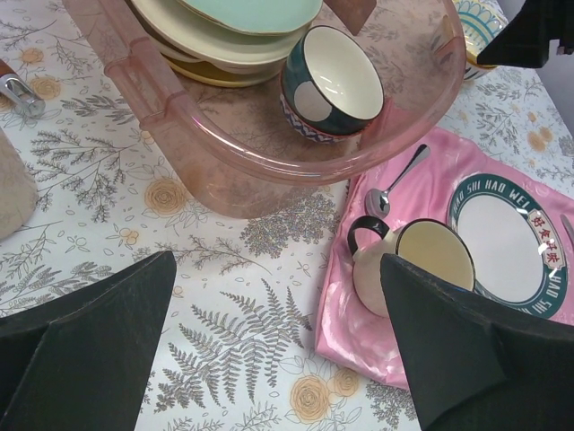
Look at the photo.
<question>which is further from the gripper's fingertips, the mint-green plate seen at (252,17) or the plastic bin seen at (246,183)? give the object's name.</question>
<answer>the mint-green plate</answer>
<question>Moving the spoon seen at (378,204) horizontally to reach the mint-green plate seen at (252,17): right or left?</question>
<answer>left</answer>
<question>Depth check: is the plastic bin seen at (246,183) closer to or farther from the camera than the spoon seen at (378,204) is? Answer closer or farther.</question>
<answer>closer</answer>
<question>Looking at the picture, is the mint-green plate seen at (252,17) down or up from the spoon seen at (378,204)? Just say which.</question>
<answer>up</answer>
